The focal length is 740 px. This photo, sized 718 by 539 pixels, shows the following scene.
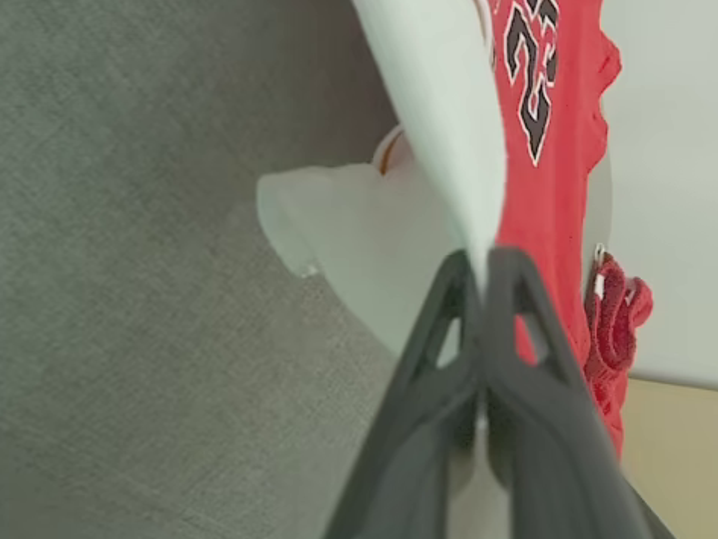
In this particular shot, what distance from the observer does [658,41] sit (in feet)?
2.43

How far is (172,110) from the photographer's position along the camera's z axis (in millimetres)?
204

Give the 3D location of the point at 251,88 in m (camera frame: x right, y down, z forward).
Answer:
(-0.032, -0.055, 0.228)

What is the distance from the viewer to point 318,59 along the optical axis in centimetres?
25.0

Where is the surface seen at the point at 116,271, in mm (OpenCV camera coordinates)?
(-63, 0, 203)

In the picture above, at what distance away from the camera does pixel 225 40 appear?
21.4 centimetres

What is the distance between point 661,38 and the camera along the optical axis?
2.431ft

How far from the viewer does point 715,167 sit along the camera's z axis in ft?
2.77

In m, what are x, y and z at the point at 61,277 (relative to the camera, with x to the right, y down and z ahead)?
(-0.072, 0.002, 0.192)

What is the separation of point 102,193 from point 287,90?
7.3 cm

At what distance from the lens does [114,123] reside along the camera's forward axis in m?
0.19

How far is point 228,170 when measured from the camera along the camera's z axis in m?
0.23

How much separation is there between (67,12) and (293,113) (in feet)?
0.29

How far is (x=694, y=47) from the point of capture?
73.2 centimetres
